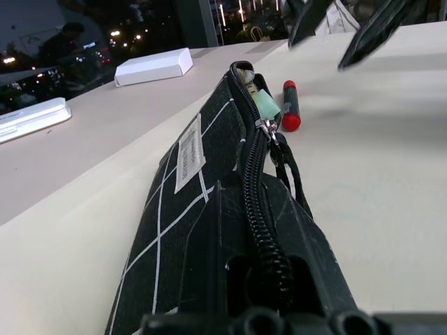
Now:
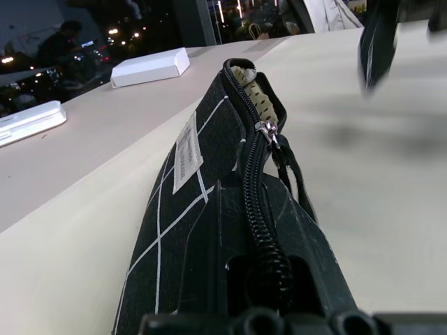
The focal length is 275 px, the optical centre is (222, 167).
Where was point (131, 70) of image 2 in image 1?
[135, 69]
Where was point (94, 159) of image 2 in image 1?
[99, 154]
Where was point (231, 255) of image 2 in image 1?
on the gripper
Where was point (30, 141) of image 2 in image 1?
[33, 137]
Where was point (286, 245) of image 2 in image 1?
on the gripper
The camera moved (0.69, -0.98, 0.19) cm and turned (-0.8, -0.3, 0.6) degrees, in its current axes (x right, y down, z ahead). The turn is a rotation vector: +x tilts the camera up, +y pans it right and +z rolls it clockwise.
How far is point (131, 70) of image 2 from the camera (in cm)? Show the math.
In image 1: (135, 69)
Lens distortion: small
With the camera's turn undone = (135, 69) rotated by (0.8, 0.3, -0.6) degrees = (135, 66)
Parallax in x = 135 - 131 = 4 px, too small to triangulate
Depth: about 60.8 cm
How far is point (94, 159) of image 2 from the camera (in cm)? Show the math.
In image 1: (99, 154)
Lens distortion: small
With the camera's turn undone = (99, 154) rotated by (0.8, 0.3, -0.6) degrees = (100, 151)
Parallax in y = 151 - 159 = -8 px, too small to triangulate
Depth: about 32.8 cm
